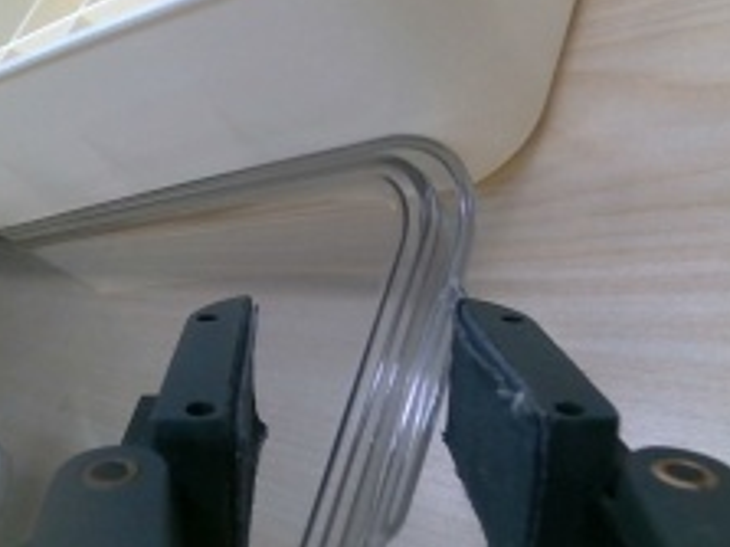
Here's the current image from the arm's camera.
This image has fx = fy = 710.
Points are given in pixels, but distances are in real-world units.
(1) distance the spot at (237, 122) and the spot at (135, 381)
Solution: 0.087 metres
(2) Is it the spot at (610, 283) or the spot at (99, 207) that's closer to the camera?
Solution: the spot at (610, 283)
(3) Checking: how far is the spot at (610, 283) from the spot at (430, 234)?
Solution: 0.042 metres
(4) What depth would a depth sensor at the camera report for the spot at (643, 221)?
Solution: 0.147 metres
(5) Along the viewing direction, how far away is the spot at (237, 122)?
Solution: 0.167 metres
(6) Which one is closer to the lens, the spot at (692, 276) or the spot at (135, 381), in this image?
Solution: the spot at (692, 276)
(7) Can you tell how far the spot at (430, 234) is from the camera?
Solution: 0.167 metres
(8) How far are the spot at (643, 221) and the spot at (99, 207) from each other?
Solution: 0.178 metres
